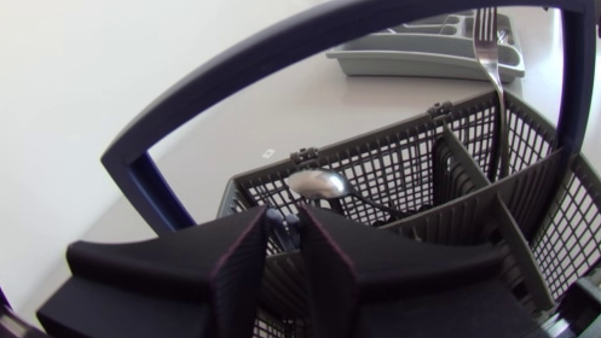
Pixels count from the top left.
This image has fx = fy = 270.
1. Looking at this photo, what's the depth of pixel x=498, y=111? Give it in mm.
160 millimetres.
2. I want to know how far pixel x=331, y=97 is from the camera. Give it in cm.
47.2 centimetres.
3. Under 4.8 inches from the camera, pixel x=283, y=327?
No.
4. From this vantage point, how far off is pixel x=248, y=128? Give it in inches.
19.7 inches.
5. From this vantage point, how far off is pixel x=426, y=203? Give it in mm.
211 millimetres.
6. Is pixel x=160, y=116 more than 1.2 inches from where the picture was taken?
Yes.
